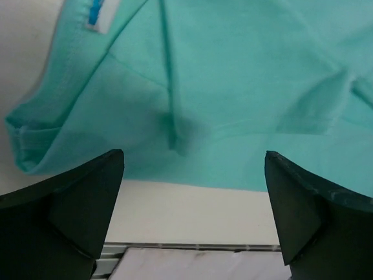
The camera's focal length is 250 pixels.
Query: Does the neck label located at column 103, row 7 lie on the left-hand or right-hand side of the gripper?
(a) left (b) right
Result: a
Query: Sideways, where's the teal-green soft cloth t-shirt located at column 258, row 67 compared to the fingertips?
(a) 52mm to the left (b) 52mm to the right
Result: b
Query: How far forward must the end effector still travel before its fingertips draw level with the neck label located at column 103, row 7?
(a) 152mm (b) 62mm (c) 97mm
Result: b
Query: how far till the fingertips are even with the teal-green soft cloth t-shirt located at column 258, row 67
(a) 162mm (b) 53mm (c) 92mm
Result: c
